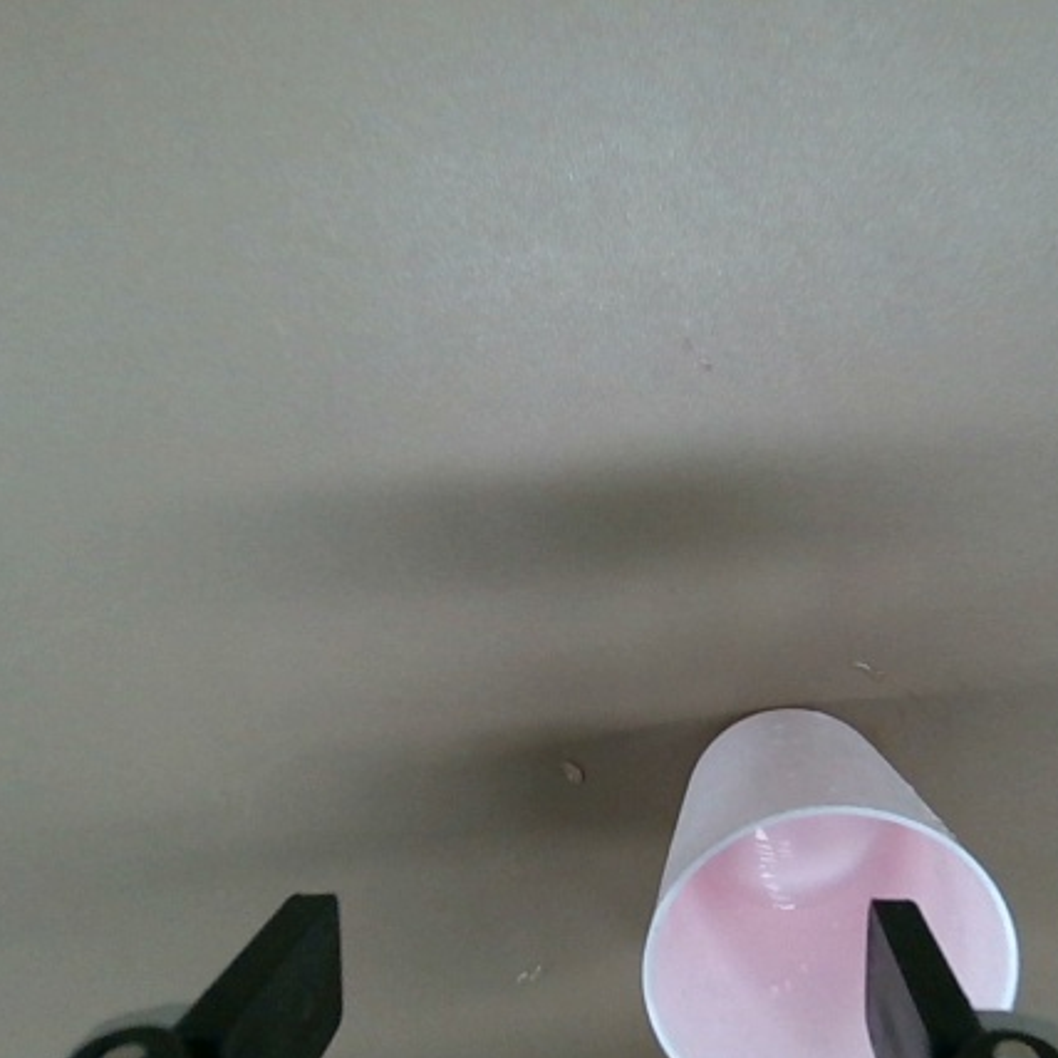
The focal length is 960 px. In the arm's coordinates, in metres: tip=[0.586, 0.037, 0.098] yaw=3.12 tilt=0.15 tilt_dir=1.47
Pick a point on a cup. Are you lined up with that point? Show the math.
Cup: at (739, 999)
Spot straight below the gripper: (633, 699)
Gap right in the picture ≈ 0.026 m
Gap up in the picture ≈ -0.057 m
Picture right, in the arm's axes = (cos(yaw), sin(yaw)) = (cos(3.12), sin(3.12)) = (-1.000, 0.022)
Picture up, in the arm's axes = (-sin(yaw), cos(yaw)) = (-0.022, -1.000)
Move = gap right × picture right + gap up × picture up = 0.026 × (-1.000, 0.022) + (-0.057) × (-0.022, -1.000) = (-0.025, 0.058) m
Target = tip + move = (0.586, 0.037) + (-0.025, 0.058) = (0.561, 0.095) m
Distance to move = √((-0.025)² + 0.058²) = 0.063 m
Lined up (within 0.02 m)? 0.063 ≥ 0.02, so no
